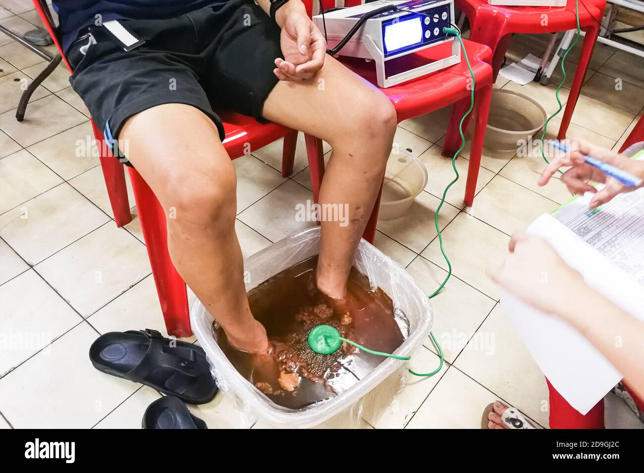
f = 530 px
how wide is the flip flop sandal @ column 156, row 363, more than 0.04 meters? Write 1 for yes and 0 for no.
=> 1
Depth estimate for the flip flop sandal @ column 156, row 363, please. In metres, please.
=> 0.98
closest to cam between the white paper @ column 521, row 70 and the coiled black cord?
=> coiled black cord
